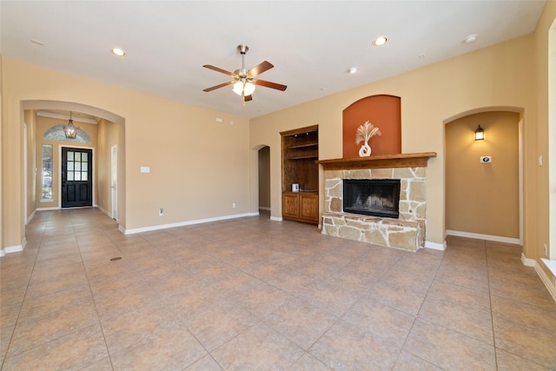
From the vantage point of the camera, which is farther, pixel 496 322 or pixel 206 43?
pixel 206 43

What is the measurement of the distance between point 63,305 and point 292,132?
5480 millimetres

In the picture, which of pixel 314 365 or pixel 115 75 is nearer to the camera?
pixel 314 365

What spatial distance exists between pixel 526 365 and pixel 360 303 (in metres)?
1.10

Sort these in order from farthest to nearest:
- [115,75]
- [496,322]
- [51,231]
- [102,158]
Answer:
[102,158] → [51,231] → [115,75] → [496,322]

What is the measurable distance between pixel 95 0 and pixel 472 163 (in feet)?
21.4

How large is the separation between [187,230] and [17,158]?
313 cm

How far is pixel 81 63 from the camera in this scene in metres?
3.80

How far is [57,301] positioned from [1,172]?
2860 millimetres

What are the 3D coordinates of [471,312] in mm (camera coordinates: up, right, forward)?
(-1178, 1795, 2064)

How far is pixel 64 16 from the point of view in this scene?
2.71 m

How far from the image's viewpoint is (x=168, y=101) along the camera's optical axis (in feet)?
18.4

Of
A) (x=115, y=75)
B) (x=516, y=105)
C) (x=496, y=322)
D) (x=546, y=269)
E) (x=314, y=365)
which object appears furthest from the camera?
(x=115, y=75)

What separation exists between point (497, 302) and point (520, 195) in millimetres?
2997

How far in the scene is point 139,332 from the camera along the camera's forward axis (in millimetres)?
1814

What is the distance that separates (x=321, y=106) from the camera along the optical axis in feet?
18.2

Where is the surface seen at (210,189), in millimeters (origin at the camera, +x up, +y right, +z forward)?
(-128, -1978, 6531)

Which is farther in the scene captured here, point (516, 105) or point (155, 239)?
point (155, 239)

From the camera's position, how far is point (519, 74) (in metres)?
3.18

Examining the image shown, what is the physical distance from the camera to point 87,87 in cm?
439

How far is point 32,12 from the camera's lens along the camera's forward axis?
2.65 meters

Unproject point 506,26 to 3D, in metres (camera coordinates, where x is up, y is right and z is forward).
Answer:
(2.11, 3.03, 2.95)

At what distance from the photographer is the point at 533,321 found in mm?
1921
